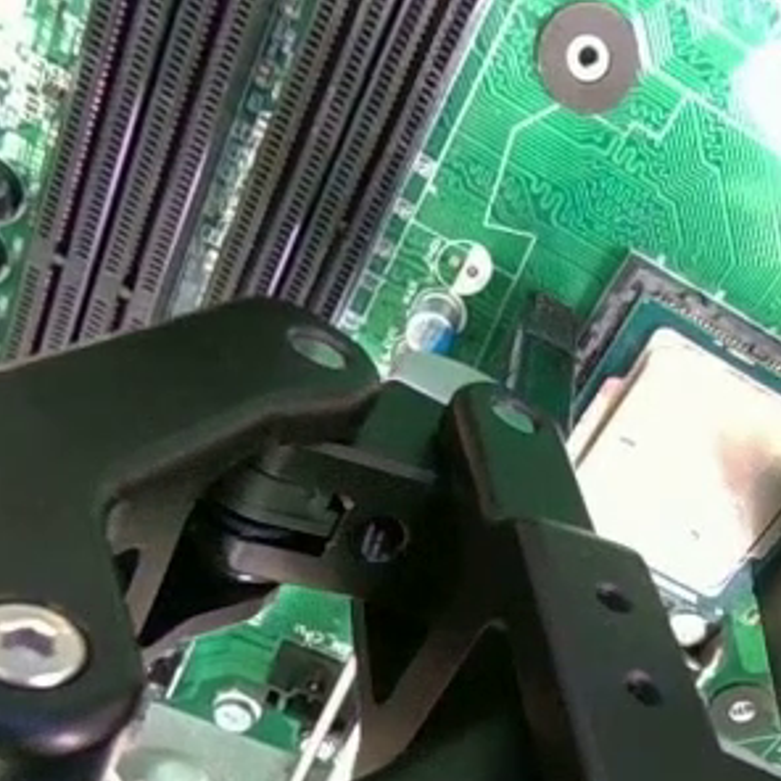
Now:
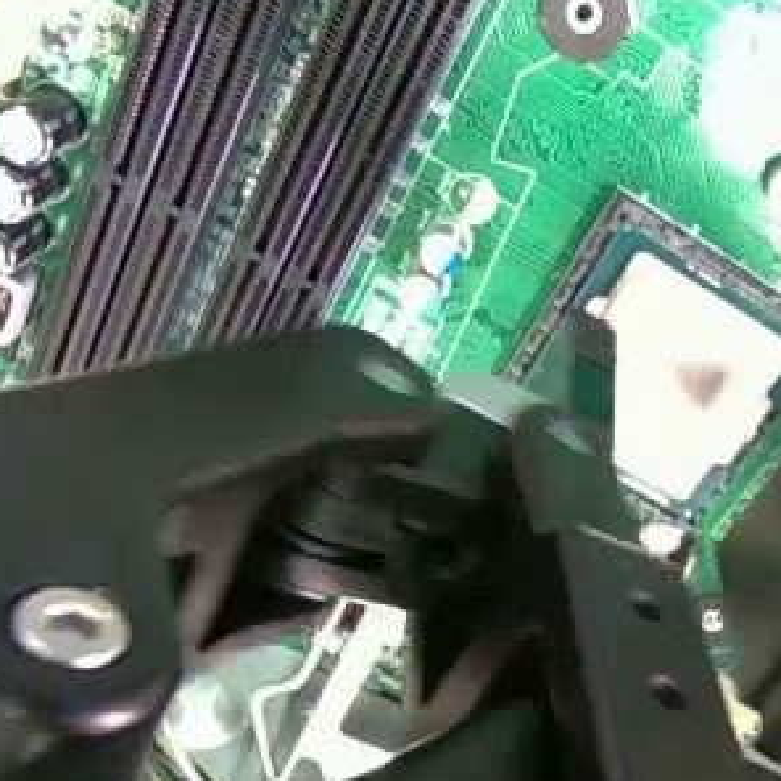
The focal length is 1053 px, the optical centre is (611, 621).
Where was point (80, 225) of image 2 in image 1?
[19, 311]
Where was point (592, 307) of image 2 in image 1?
[608, 388]
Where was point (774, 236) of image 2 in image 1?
out of view
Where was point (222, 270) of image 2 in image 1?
hidden
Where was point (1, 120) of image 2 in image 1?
out of view
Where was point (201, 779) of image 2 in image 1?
out of view
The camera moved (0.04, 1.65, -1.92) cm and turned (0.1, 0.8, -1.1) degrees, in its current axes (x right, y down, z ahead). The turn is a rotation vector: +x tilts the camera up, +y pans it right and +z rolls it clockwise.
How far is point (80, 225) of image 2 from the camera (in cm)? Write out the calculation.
Same point in image 1: (19, 311)
Lens distortion: too large to triangulate
Depth ≈ 15.0 cm
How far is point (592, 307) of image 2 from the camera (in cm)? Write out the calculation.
Same point in image 1: (608, 388)
Lens distortion: small
With the camera's turn undone = (608, 388) rotated by (-0.1, -0.8, 1.1) degrees = (598, 390)
Shift in y = 390 − 307 = 83 px
Pixels from centre = 390 − 621 = -231 px
Depth = (focal length × move down − pixels from centre × move ahead) / shift = (1053 × 1.65 − (-231) × (-1.92)) / 83 = (1737.45 − 443.52) / 83 = 1293.93 / 83 = 15.6 cm
